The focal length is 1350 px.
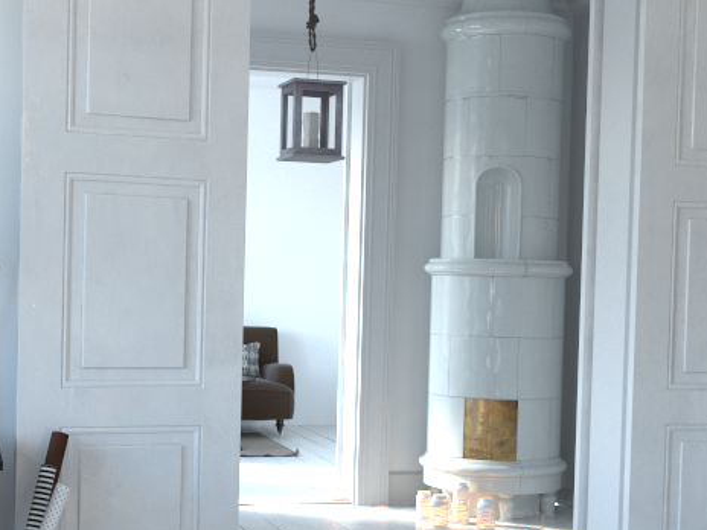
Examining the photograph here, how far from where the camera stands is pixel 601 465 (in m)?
4.55

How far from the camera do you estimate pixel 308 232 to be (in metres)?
11.4

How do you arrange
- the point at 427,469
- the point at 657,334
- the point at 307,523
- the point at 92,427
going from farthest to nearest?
1. the point at 427,469
2. the point at 307,523
3. the point at 657,334
4. the point at 92,427

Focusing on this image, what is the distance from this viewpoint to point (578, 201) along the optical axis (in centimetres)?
757

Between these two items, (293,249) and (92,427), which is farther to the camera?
(293,249)

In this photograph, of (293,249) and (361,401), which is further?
(293,249)

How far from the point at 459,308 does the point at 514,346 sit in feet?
1.12

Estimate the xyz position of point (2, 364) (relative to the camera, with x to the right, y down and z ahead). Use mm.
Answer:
(-1017, 289, 3862)

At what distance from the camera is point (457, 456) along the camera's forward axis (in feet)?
22.8

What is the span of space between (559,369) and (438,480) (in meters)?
0.86

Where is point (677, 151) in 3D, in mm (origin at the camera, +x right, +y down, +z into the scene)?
(1031, -360, 4389)

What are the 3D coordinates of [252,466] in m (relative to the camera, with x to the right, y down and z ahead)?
(-0.66, 1.31, 8.70)

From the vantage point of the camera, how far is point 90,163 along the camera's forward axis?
3.79 meters

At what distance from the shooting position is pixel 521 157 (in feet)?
22.9

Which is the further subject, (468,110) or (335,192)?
(335,192)

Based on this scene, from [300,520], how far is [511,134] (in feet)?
7.33

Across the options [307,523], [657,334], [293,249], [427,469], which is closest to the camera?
[657,334]

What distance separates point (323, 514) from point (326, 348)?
14.7ft

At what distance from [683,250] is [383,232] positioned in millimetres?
3060

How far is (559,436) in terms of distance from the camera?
7.16 metres

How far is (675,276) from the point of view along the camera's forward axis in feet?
14.4

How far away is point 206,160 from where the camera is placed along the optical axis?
3.94 metres

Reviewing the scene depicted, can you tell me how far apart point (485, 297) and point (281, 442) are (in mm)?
3553
